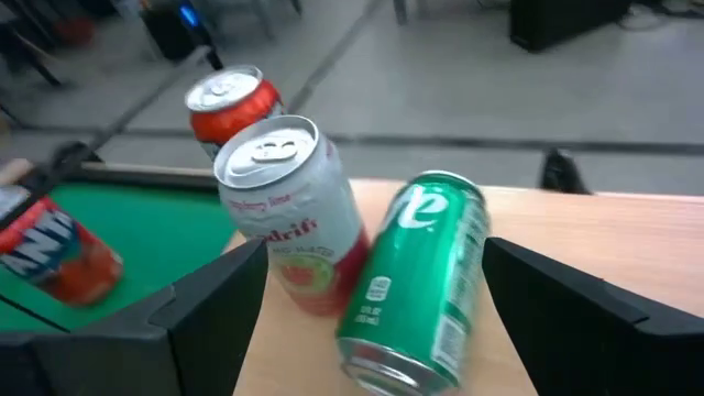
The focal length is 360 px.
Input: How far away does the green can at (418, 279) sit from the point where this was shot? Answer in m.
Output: 0.16
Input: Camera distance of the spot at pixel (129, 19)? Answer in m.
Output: 3.95
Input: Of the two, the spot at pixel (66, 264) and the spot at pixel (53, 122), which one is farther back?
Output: spot at pixel (53, 122)
